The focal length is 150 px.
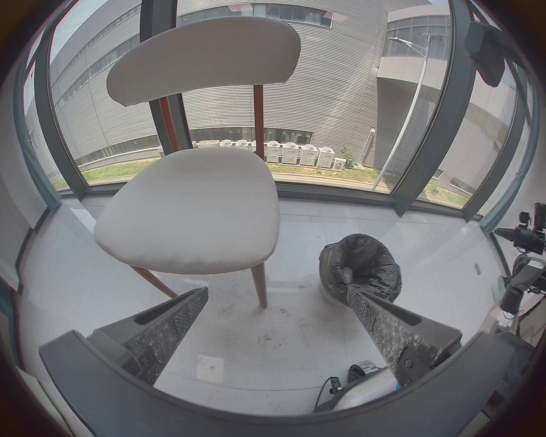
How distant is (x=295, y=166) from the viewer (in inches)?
32.49

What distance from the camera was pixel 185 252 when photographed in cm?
18.0

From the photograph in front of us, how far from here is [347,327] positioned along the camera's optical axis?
1.489 feet

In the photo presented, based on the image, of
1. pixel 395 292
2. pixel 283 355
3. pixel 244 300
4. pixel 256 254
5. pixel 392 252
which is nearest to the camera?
pixel 256 254

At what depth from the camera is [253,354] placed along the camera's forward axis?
0.39m

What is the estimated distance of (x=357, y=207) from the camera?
0.90 meters

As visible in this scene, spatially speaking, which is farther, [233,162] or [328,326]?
[328,326]

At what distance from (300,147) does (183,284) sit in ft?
2.83

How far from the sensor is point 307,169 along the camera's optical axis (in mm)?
845

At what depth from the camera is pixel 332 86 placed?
1.635 feet

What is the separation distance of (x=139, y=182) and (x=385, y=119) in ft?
3.45

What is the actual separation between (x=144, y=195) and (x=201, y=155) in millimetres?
176

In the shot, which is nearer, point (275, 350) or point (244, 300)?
point (275, 350)

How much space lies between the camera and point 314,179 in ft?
2.93

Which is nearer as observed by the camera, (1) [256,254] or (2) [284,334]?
(1) [256,254]

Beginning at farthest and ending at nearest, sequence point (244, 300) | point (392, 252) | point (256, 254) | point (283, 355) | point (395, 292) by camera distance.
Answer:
1. point (392, 252)
2. point (244, 300)
3. point (283, 355)
4. point (395, 292)
5. point (256, 254)

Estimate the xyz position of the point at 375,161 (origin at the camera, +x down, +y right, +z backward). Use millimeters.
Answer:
(-353, 635, -767)

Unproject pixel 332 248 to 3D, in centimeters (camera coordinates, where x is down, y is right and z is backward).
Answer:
(9.5, 19.0, -45.1)

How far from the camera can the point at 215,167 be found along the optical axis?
312 mm

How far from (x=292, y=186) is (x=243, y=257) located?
76.6cm

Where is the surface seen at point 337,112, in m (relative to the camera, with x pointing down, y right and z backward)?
(-0.515, 0.314, -0.588)

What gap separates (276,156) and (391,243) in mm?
843

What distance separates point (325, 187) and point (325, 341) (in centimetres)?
82.4
